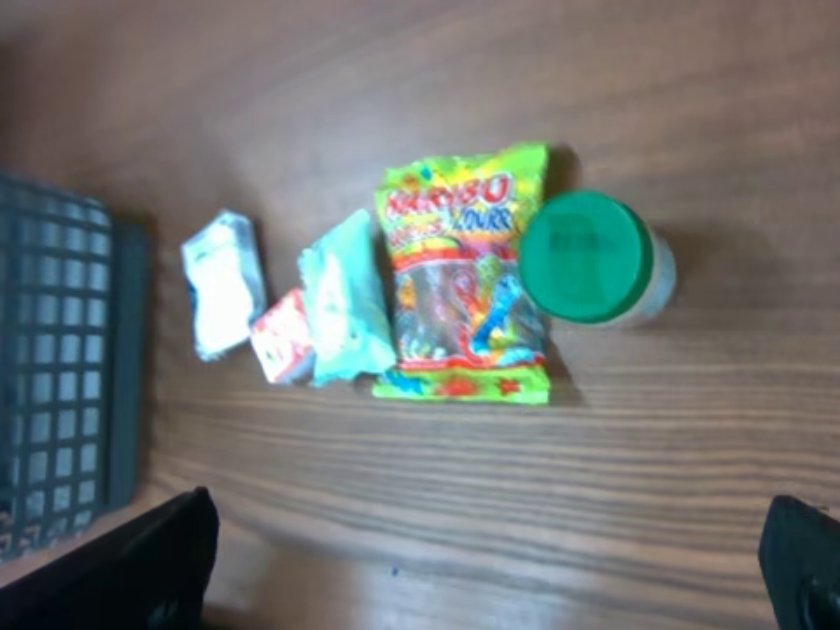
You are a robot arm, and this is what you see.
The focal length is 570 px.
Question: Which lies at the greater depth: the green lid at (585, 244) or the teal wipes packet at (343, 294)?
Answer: the teal wipes packet

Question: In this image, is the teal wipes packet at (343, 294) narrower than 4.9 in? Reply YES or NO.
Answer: YES

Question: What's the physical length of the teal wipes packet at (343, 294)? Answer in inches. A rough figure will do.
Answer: about 4 in

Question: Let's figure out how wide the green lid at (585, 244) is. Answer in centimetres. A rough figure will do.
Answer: about 7 cm

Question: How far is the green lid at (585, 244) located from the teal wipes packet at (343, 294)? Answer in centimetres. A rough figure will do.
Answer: about 21 cm

